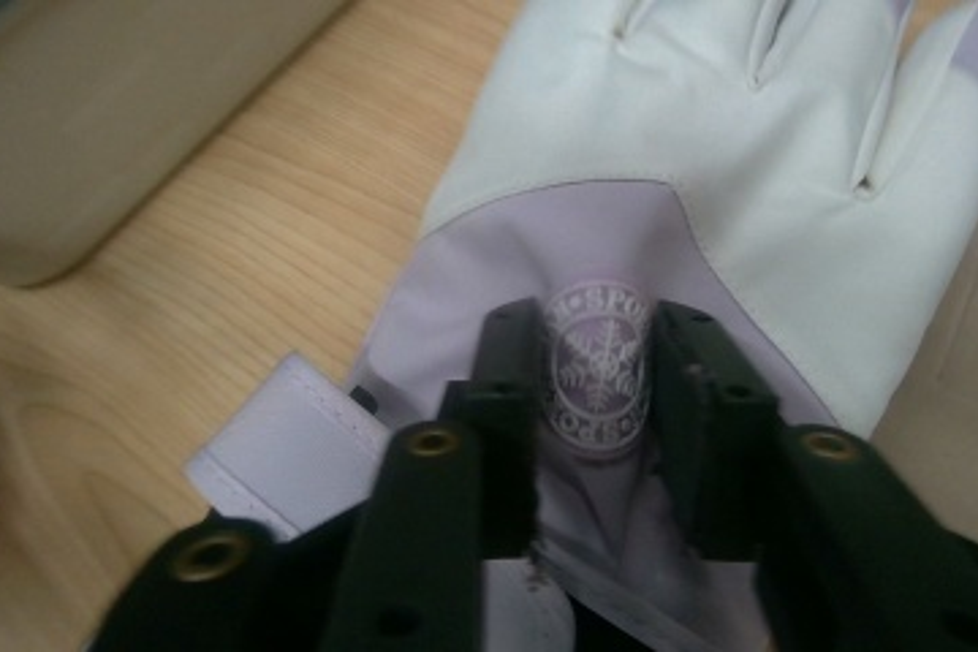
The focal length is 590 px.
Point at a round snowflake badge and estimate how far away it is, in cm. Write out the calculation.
Position in the image: (596, 370)
Opposite edges: (599, 283), (599, 452)
Size in the image = 452 - 283 = 169 px
Physical size: about 3.2 cm
Distance = focal length * physical size / size in the image = 590 * 3.2 / 169 = 11.2 cm
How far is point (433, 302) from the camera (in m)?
0.13
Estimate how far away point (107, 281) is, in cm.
21.2
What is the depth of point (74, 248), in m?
0.21
